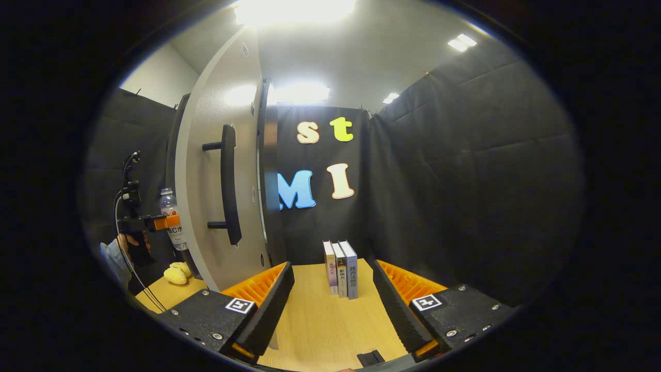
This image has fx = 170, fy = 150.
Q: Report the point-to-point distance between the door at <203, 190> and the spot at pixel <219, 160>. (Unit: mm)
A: 65
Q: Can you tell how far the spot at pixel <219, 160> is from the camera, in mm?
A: 182
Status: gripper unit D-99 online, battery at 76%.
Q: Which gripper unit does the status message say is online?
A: The status message says gripper unit D-99 is online.
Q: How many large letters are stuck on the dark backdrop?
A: There are four letters on the backdrop.
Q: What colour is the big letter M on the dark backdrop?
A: Blue
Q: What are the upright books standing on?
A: A light wooden surface
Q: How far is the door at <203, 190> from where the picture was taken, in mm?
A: 138
